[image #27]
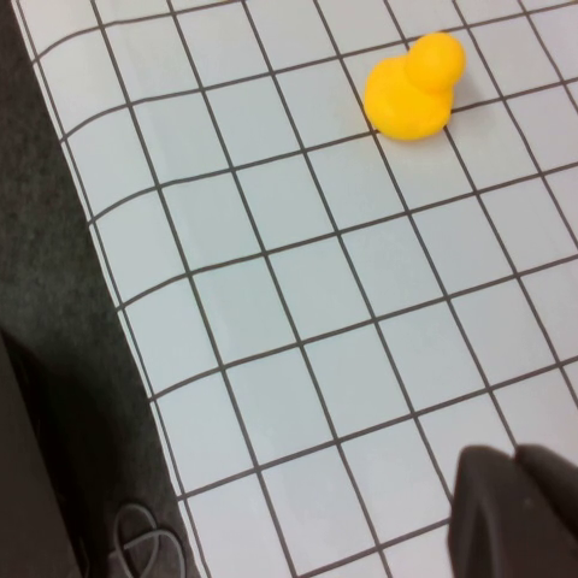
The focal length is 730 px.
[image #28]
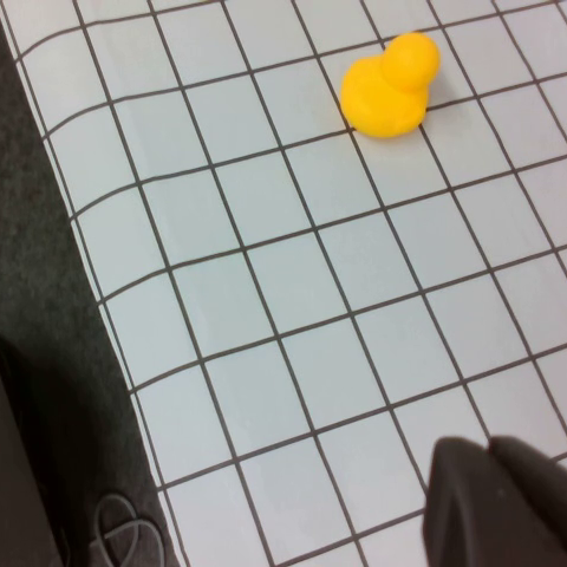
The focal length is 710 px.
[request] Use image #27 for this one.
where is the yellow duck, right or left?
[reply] right
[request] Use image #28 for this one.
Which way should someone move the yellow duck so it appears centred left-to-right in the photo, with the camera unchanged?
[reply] left
